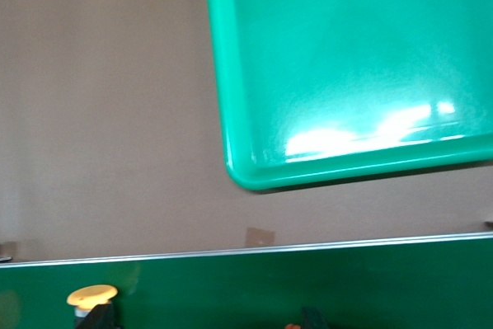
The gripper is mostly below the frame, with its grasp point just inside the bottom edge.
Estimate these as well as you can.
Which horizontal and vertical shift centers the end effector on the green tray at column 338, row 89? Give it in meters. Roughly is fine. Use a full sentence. The horizontal and vertical correction to target the green tray at column 338, row 89 is 0.11 m to the right and 0.14 m up.
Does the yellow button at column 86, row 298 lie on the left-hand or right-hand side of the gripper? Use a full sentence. Aligning the TCP with the yellow button at column 86, row 298 requires a shift to the left.
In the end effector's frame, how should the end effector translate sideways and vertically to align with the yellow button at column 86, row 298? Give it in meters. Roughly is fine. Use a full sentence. Aligning the claw with the yellow button at column 86, row 298 in the gripper frame takes 0.11 m to the left and 0.04 m down.
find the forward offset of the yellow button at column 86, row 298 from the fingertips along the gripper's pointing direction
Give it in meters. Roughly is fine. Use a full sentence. Along the gripper's pointing direction, the yellow button at column 86, row 298 lies ahead of the fingertips by 0.10 m.
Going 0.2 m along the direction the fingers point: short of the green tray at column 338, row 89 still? No
